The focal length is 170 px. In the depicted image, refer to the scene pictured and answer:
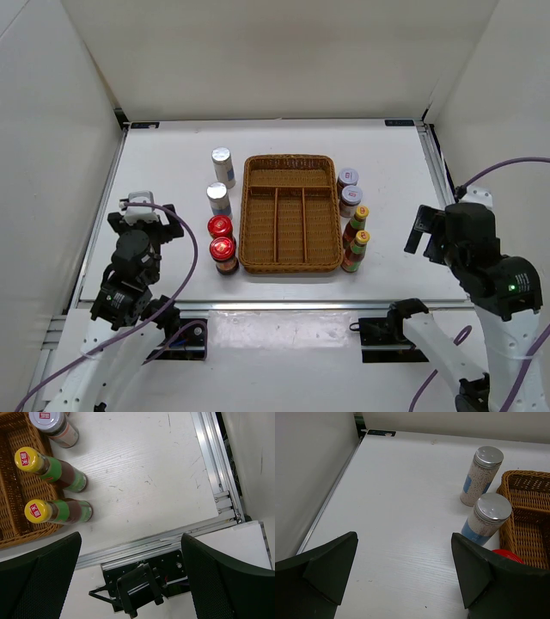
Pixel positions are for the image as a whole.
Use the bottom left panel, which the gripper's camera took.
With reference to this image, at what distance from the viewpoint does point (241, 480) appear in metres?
0.435

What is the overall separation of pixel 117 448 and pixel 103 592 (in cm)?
35.4

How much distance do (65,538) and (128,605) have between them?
0.639 ft

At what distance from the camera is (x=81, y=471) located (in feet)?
1.344

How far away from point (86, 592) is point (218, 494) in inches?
16.21

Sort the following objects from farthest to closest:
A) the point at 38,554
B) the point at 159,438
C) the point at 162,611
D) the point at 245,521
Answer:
the point at 245,521 → the point at 159,438 → the point at 162,611 → the point at 38,554

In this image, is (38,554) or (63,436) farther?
(63,436)

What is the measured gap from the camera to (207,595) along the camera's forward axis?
0.094 m

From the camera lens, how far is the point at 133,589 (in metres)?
0.278

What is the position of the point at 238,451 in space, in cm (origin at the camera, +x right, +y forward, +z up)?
(25.6, 42.1, 16.7)

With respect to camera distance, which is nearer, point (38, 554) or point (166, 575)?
point (38, 554)

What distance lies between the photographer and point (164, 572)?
1.351 ft

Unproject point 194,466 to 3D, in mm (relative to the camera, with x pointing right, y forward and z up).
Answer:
(138, 404, 124)

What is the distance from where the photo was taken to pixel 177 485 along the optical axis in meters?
0.407

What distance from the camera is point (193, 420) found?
1.338 ft

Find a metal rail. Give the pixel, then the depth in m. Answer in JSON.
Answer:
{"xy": [214, 464], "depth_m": 0.423}

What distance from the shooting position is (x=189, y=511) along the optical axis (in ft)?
1.343

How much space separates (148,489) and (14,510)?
0.304 meters
